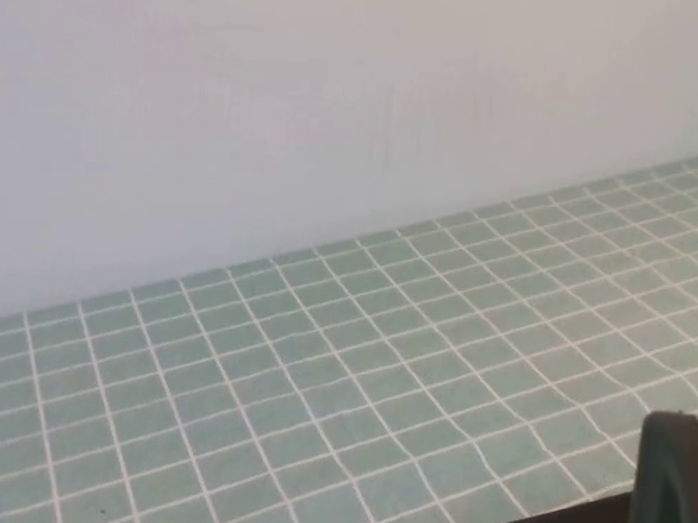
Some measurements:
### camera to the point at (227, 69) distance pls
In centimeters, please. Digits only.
71.9

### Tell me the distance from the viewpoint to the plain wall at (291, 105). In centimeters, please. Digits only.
75.9

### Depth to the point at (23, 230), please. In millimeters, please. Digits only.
733

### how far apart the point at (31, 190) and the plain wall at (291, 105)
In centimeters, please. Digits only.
23.0

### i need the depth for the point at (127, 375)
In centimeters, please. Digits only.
71.0

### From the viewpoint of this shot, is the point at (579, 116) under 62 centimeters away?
No.

